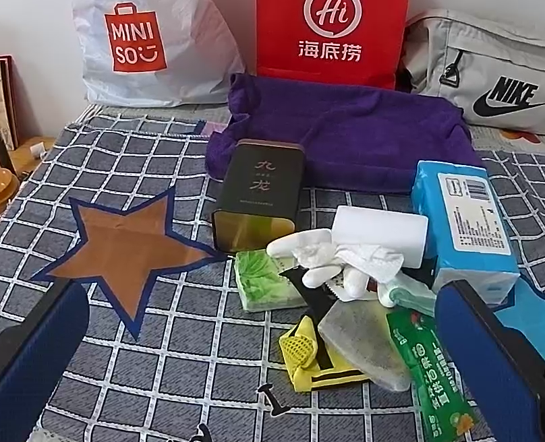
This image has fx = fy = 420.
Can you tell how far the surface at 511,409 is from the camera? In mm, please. 69 mm
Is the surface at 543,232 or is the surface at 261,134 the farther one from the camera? the surface at 261,134
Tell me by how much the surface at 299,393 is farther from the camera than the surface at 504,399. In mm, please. 249 mm
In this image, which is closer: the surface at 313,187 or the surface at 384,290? the surface at 384,290
